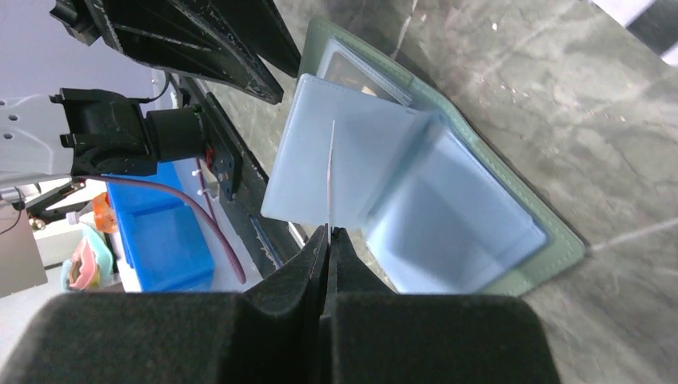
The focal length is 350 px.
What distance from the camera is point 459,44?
0.15m

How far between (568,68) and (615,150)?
1.24 inches

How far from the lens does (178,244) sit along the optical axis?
58.8 cm

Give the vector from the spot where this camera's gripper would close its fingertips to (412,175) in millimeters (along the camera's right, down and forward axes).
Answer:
(39, -26, 24)

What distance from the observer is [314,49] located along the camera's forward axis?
0.18 metres

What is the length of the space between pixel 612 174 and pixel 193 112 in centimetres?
41.9

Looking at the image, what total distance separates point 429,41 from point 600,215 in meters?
0.10

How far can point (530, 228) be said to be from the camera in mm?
135

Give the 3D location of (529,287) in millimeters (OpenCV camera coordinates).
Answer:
(77, 40, 143)

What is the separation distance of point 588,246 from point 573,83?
58mm

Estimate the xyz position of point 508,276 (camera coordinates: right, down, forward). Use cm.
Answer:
(7.0, 3.7, 14.8)

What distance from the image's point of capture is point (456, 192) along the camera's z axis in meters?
0.16

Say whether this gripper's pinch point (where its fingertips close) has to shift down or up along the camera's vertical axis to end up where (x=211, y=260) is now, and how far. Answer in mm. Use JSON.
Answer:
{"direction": "down", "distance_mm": 101}

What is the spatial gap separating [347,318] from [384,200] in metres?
0.16

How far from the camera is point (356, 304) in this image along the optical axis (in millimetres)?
32

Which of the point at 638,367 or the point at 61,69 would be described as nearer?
the point at 638,367

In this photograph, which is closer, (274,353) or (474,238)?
(274,353)

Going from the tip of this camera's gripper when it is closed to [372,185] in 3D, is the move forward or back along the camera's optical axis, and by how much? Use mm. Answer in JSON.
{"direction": "forward", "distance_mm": 26}

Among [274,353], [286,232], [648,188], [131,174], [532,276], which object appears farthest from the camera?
[131,174]

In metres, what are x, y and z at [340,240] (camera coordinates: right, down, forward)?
(-0.002, 0.018, 0.122)

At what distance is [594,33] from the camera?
110mm

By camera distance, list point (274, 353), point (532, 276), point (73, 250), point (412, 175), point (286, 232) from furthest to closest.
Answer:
point (73, 250), point (286, 232), point (412, 175), point (532, 276), point (274, 353)

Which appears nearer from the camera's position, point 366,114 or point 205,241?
point 366,114

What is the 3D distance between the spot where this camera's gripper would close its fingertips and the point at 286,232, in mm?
189

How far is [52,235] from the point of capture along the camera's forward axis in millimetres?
2535

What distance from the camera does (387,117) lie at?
0.499 ft

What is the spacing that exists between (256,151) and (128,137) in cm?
13.7
